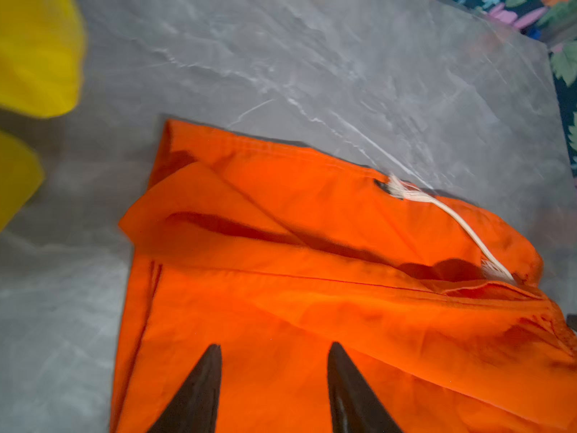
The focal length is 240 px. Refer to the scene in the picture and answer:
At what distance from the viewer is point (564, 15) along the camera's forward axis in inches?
19.50

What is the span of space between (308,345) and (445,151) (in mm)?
290

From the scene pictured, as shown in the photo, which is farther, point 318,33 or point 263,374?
point 318,33

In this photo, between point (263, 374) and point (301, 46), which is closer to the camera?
point (263, 374)

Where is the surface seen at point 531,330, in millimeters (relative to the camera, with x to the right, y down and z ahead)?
(285, 125, 297)

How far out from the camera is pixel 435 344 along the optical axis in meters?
0.240

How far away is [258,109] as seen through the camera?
218mm

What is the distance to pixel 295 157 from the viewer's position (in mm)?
217

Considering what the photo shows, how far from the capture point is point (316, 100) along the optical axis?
0.811 ft

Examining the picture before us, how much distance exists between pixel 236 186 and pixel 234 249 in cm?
5.4

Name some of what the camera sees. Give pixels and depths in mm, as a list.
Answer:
- pale drawstring (474, 235): 290 mm

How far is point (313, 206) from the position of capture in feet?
0.745

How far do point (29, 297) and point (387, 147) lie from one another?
0.329 meters

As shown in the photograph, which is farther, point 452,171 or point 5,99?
point 452,171

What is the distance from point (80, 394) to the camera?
0.142 m

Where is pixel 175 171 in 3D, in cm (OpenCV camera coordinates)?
(-7.7, -2.8, 16.0)

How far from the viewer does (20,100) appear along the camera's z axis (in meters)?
0.081

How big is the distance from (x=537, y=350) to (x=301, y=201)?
30.3cm
